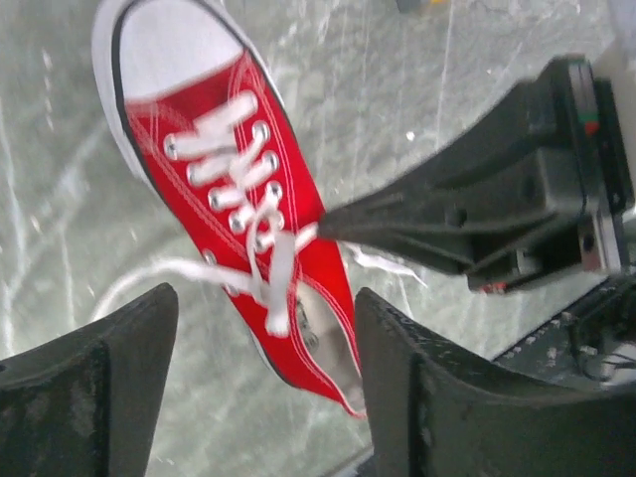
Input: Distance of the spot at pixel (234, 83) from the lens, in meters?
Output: Looks like 0.209 meters.
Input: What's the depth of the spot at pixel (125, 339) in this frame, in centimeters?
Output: 9.7 centimeters.
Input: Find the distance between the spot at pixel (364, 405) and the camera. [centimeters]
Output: Approximately 24.4 centimeters.
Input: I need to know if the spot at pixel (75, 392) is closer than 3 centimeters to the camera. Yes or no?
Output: No
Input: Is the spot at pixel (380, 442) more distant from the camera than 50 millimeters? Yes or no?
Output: Yes
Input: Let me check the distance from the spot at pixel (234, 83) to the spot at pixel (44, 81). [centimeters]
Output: ~9.5 centimeters
